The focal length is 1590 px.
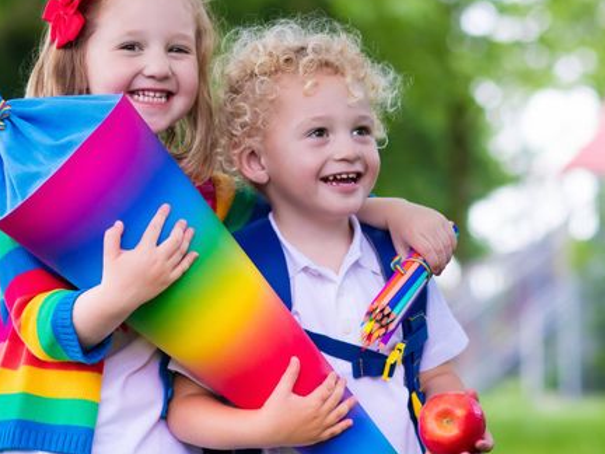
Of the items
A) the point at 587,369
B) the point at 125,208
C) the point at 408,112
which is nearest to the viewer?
the point at 125,208

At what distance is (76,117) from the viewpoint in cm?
265

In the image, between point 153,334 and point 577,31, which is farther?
point 577,31

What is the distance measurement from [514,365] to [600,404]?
3.19 metres

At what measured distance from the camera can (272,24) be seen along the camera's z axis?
304cm

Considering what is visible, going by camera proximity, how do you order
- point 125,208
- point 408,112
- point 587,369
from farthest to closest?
point 408,112
point 587,369
point 125,208

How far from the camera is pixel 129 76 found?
283 centimetres

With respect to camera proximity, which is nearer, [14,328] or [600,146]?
[14,328]

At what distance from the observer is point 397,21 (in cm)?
2452

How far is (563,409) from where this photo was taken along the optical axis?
16.1 m

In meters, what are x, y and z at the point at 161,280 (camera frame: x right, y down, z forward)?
(-0.23, 0.09, 2.59)

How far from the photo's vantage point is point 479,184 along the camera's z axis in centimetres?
3125

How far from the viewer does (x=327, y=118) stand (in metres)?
2.80

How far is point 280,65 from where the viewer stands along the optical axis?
283 cm

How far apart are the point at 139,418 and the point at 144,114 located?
54cm

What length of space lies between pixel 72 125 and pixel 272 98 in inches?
14.9

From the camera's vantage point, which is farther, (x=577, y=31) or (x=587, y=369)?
(x=577, y=31)

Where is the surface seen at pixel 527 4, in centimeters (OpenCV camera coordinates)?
(374, -370, 2648)

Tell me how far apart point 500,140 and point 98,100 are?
3131 centimetres

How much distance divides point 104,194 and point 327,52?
496mm

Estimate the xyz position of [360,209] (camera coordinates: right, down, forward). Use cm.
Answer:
(11, -3, 298)

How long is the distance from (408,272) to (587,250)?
1808 centimetres

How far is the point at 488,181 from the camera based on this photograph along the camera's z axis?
31942mm
